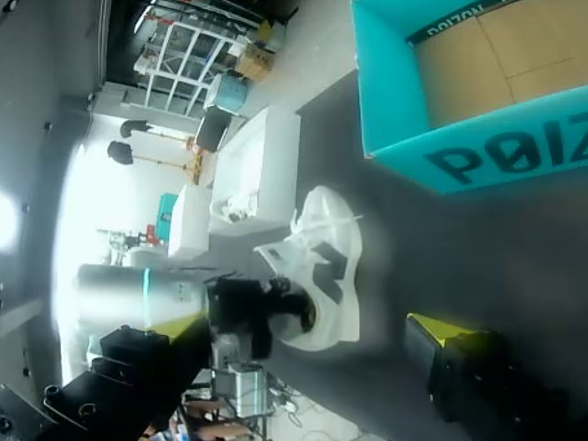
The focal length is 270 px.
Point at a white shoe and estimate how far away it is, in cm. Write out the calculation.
Position in the image: (317, 258)
Opposite edges: (301, 213), (333, 345)
Apparent size = √((333 − 301)² + (345 − 213)²) = 136 px
Real size ≈ 23.0 cm
Distance = focal length × real size / apparent size = 270 × 23.0 / 136 = 45.7 cm
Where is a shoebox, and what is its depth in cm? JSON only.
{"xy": [255, 64], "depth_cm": 286.6}
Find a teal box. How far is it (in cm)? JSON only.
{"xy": [438, 158], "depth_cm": 23.5}
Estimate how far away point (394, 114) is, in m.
0.303
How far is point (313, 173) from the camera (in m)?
0.600
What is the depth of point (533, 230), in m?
0.234
